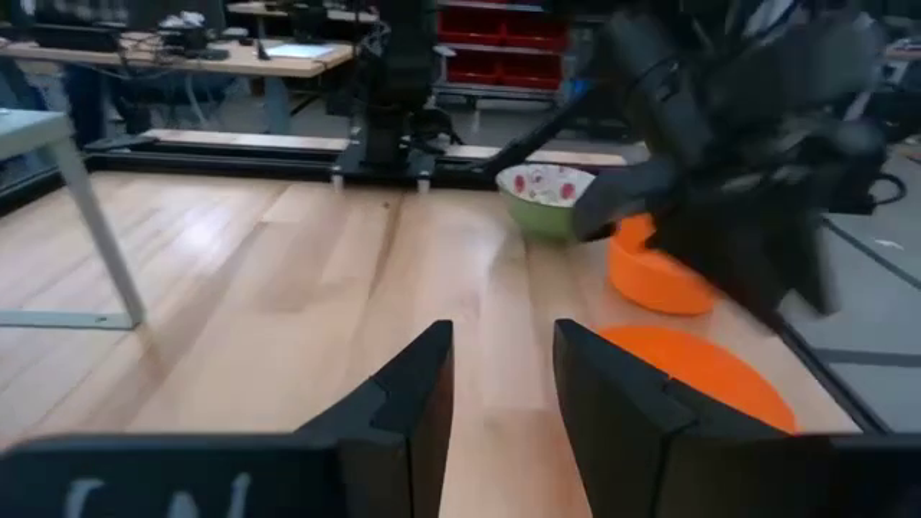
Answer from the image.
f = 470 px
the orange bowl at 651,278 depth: 14.9 inches.
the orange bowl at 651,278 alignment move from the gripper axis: Right by 5.5 inches; down by 3.3 inches.
